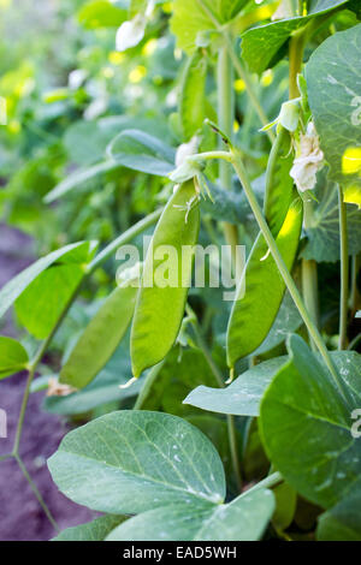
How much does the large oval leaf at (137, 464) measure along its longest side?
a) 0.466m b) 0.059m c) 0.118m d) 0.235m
b
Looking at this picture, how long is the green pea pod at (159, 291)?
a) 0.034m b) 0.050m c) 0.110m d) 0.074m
d
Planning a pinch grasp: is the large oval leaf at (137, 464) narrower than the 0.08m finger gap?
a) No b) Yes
b
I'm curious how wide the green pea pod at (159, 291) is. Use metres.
0.016m
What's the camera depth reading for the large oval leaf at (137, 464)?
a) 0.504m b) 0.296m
b
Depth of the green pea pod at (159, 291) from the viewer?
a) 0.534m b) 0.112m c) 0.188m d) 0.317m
d
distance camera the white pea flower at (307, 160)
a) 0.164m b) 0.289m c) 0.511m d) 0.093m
b
